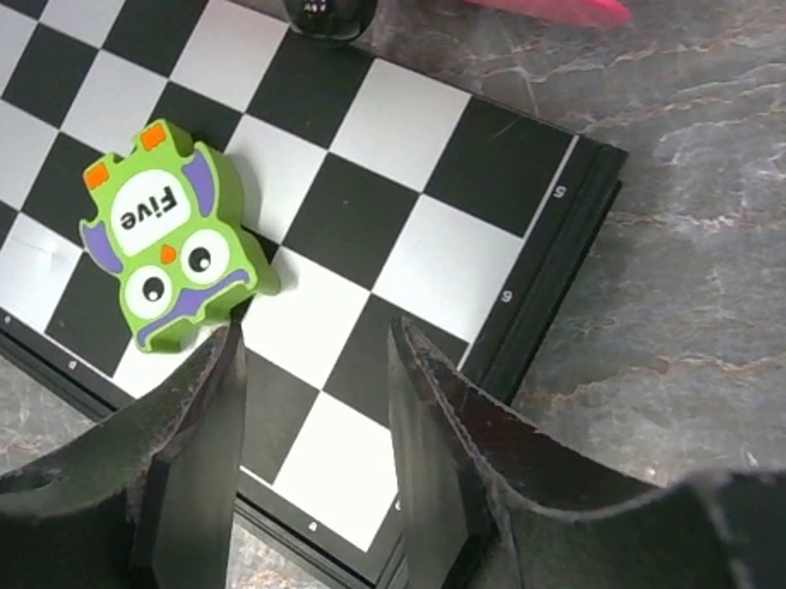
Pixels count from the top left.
In a per-half count of items, which half's total, right or left, does the green owl toy at 168,242 add to?
(A) right
(B) left

B

Which side edge of the frame is the green owl toy at 168,242 farthest from: right or left?
(A) left
(B) right

B

